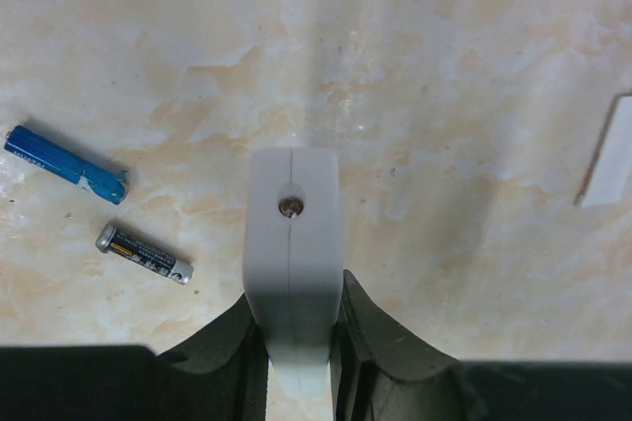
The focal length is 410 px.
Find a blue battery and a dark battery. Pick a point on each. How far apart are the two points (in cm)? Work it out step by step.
Blue battery: pixel (27, 145), depth ≈ 14.3 cm
Dark battery: pixel (117, 241), depth ≈ 16.9 cm
Offset in the image plane ≈ 4.0 cm
Depth offset = 16.9 - 14.3 = 2.6 cm
Total distance = √(offset in the image plane² + depth offset²) = √(4.0² + 2.6²) = 4.8 cm
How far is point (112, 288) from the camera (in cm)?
19.0
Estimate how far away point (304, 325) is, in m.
0.098
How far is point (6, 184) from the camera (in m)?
0.156
